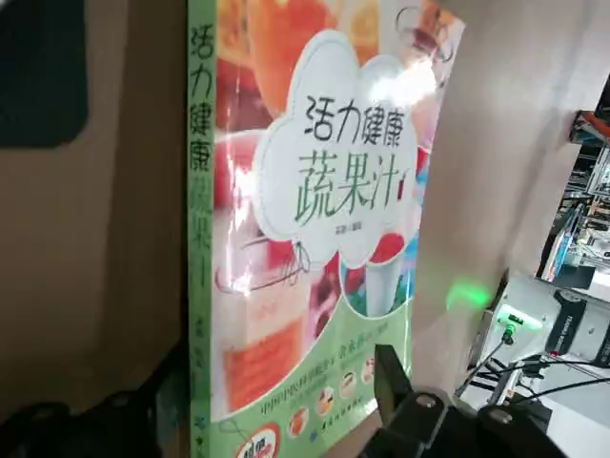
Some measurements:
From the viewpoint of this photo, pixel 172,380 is 12.2 cm away.
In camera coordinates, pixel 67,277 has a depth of 10.7 cm.
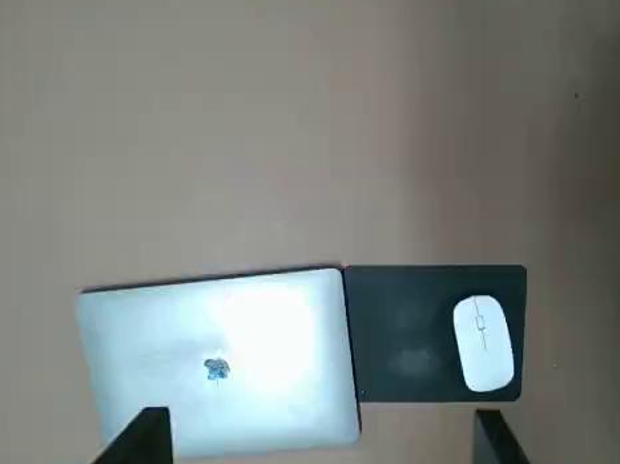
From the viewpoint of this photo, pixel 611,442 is 57.3 cm away.
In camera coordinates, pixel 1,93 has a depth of 58.3 cm.
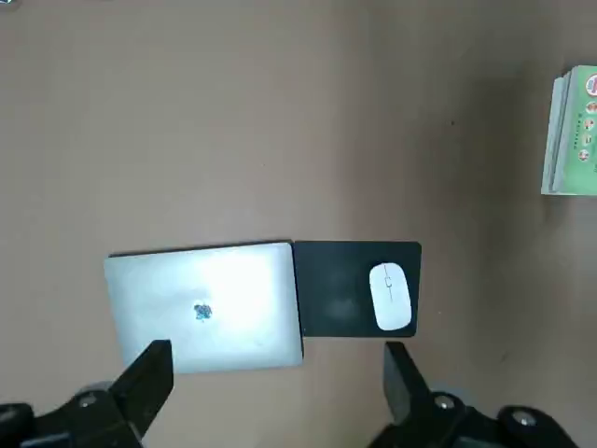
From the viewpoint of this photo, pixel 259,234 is 57.4 cm away.
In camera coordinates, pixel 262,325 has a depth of 59.0 cm.
